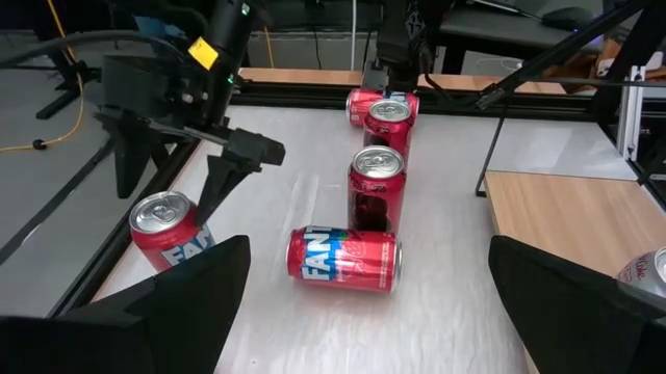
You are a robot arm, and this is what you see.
Can you say whether moving the gripper left would take it away from the red Fanta can at pixel (170, 239)?
Answer: no
In this image, would the red Fanta can at pixel (170, 239) be right or left of the silver can at pixel (648, 261)?
Answer: left
Would the gripper's fingertips be short of the red Fanta can at pixel (170, 239) after a 41 centimeters push forward?
Answer: no
